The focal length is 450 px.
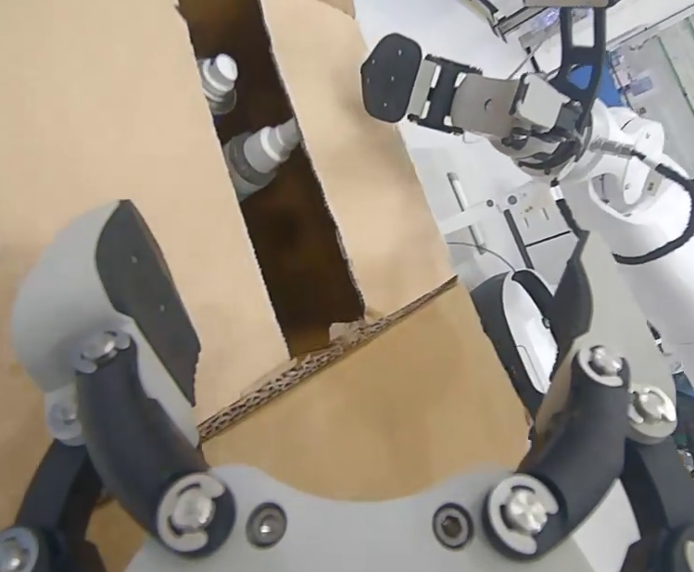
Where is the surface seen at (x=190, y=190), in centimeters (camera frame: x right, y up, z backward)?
(-6.9, 4.2, -19.3)

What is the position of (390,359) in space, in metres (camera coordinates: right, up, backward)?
(0.024, -0.039, -0.249)

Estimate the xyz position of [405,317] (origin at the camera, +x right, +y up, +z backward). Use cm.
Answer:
(3.6, -1.9, -27.5)

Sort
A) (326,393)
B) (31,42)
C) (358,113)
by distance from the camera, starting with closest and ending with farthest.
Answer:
(31,42)
(326,393)
(358,113)

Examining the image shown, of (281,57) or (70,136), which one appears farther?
(281,57)

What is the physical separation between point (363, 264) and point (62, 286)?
199mm

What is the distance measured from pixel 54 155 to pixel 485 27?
19.729 feet

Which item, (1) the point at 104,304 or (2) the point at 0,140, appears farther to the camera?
(2) the point at 0,140

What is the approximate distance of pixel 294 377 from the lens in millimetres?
204

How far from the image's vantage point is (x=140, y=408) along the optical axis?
0.251ft

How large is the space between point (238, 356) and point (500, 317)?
5.674 feet

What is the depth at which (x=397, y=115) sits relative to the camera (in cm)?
29.5

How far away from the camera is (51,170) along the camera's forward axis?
0.479 feet

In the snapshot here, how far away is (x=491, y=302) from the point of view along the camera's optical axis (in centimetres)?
184.5

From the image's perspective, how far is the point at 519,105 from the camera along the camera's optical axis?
0.260m

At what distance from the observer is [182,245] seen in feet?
0.605

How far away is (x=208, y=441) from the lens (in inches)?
6.33

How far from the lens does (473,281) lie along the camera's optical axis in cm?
219.4

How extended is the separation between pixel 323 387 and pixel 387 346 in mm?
56

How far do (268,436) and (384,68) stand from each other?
232 millimetres

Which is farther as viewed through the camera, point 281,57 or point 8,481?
point 281,57

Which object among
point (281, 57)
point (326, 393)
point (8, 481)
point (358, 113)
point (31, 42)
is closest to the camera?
point (8, 481)

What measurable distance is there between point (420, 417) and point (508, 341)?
164.3cm
